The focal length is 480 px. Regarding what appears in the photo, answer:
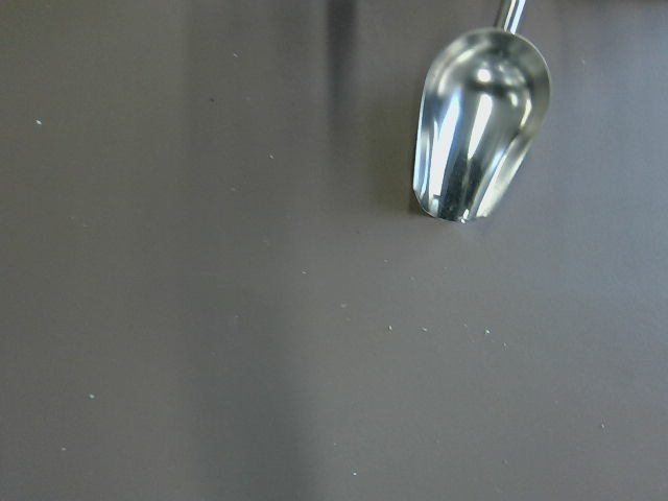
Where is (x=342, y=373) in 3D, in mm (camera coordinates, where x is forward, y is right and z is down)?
(399, 6, 103)

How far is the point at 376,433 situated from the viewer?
0.40 metres

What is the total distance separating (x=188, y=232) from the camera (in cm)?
40.5

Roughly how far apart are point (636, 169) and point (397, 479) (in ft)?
1.08

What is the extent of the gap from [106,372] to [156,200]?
0.15 m

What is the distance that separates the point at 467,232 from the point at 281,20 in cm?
24.1

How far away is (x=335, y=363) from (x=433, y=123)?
21.1 centimetres

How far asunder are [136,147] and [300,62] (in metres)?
0.16

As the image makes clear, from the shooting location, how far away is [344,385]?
1.308ft

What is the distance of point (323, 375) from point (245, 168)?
18.5cm

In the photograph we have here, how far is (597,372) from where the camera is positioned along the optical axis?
40.1 cm

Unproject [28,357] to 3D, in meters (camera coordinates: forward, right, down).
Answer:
(0.398, -0.253, 0.090)

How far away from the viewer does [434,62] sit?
0.39 m

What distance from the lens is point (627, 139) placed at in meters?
0.41

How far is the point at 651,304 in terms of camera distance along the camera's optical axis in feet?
1.33

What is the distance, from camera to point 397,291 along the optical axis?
0.40 meters

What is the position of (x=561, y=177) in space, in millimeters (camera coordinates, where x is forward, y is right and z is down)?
(409, 191, -60)

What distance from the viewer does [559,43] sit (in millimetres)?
416
